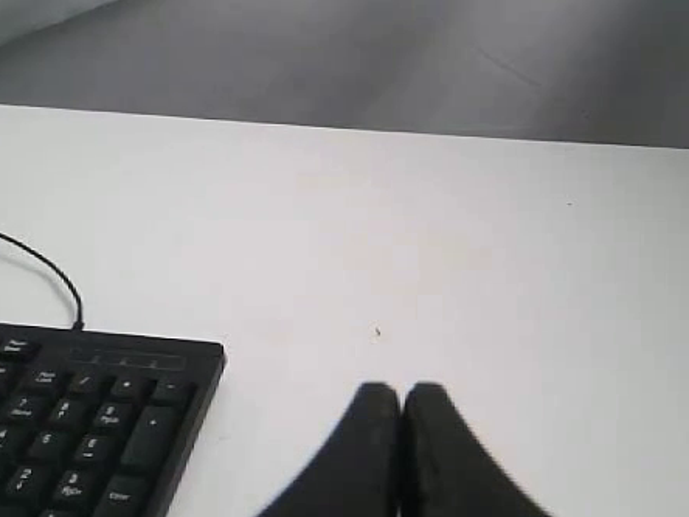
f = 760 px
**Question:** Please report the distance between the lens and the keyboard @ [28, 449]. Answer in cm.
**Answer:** about 32.5 centimeters

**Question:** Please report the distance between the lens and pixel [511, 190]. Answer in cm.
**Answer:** about 59.3 centimeters

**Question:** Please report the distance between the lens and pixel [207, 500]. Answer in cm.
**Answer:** about 33.3 centimeters

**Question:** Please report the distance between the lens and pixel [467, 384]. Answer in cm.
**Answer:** about 40.1 centimeters

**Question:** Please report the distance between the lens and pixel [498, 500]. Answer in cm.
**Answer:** about 7.9 centimeters

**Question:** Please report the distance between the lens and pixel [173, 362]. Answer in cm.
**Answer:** about 37.4 centimeters

